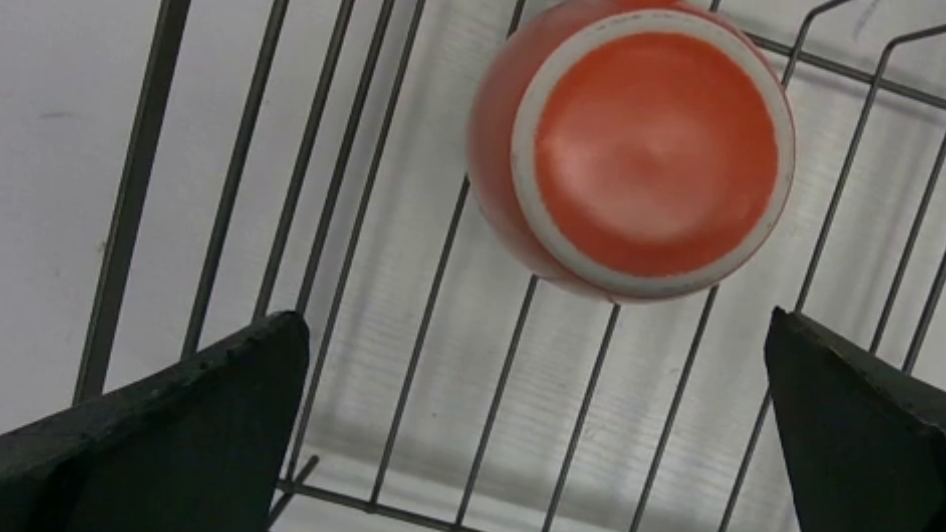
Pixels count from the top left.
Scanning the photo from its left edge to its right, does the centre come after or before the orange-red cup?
before
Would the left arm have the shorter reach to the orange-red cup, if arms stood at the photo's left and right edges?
no
